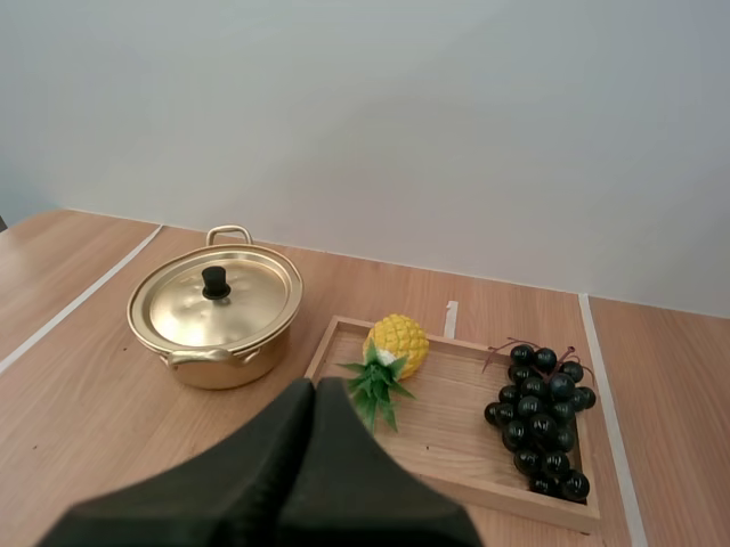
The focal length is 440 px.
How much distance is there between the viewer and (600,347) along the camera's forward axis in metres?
0.503

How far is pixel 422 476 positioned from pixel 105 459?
0.893ft

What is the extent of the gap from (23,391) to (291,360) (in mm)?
263

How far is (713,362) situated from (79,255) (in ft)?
2.652

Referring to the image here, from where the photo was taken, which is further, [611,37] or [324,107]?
[324,107]

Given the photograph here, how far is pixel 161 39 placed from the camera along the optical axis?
1.648 feet

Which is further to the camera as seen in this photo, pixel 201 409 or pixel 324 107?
pixel 324 107

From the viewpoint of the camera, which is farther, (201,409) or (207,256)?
(207,256)

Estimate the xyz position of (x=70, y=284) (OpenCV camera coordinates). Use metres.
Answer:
(-0.384, 0.008, 0.564)

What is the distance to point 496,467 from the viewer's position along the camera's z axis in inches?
14.73

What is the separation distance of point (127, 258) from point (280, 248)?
0.211 m

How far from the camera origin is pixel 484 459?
14.95 inches

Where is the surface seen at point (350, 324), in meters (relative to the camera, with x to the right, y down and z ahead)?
(-0.019, 0.051, 0.489)

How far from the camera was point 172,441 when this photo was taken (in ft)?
1.294

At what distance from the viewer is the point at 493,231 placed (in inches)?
21.87

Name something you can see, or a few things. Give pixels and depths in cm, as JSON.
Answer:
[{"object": "tray", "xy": [445, 450], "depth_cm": 38.7}, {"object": "pineapple", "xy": [394, 345], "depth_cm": 40.9}]

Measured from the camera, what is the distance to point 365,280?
0.588 metres

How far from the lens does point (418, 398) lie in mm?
430
